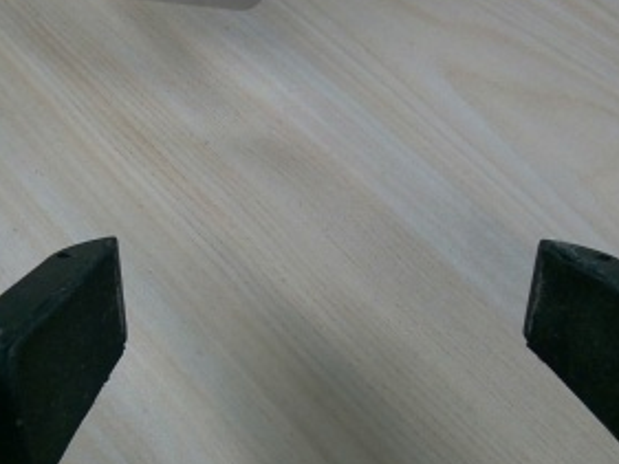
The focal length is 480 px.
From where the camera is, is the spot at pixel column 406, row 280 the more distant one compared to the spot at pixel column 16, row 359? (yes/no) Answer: Yes.
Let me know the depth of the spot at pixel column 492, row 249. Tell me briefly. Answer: Estimated at 15.2cm.
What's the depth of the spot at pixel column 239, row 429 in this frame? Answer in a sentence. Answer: The camera is 13.8cm from the spot at pixel column 239, row 429.
